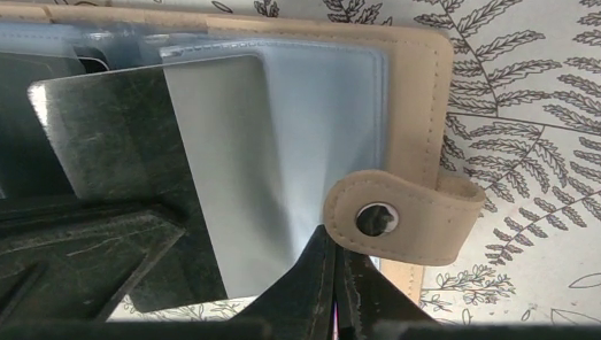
The surface at 406,147 has a depth from the camera of twelve centimetres.
The front-to-back separation from the surface at 525,143 back to the surface at 72,193 is two centimetres.
The distance between the camera and the surface at 2,93 comes out to fourteen centimetres.
The depth at the surface at 53,247 is thirteen centimetres.
From the lens, the surface at 182,78 is about twelve centimetres away.
The distance between the lens and the surface at 233,168 is thirteen centimetres.
